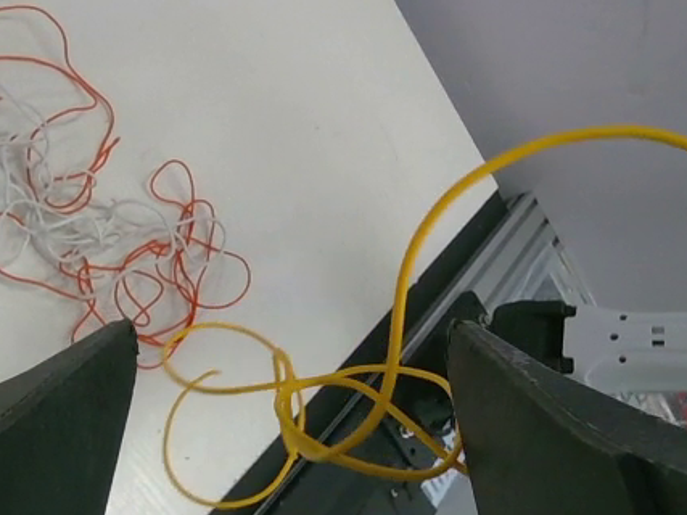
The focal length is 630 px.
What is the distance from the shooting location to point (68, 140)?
16.91 inches

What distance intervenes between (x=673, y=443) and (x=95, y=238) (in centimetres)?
40.8

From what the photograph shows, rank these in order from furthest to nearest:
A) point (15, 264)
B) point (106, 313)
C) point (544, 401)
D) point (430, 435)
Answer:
point (430, 435) → point (106, 313) → point (15, 264) → point (544, 401)

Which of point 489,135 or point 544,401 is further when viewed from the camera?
point 489,135

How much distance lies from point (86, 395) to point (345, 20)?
61.7 centimetres

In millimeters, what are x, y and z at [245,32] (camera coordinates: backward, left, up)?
(-566, 89, 203)

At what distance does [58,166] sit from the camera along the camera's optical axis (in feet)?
1.381

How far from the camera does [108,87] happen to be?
0.461 metres

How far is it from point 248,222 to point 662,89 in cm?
47.3

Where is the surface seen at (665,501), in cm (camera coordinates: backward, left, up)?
(-6.5, -3.2, -2.4)

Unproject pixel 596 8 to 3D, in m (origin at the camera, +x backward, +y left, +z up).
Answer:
(-0.682, -0.264, 0.261)

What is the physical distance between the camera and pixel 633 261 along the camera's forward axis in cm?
81.5

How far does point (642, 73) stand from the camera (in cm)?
69.1

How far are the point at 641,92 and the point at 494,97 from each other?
164 millimetres

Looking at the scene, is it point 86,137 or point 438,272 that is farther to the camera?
point 438,272

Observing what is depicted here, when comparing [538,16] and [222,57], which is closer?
[222,57]

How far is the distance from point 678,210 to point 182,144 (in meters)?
0.572

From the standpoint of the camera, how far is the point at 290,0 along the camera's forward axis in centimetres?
61.5

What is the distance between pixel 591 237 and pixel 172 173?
567mm

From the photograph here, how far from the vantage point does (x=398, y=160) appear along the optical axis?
2.193 ft

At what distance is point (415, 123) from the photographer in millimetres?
705

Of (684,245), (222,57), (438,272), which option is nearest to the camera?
(222,57)

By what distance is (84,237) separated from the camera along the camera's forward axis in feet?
1.382
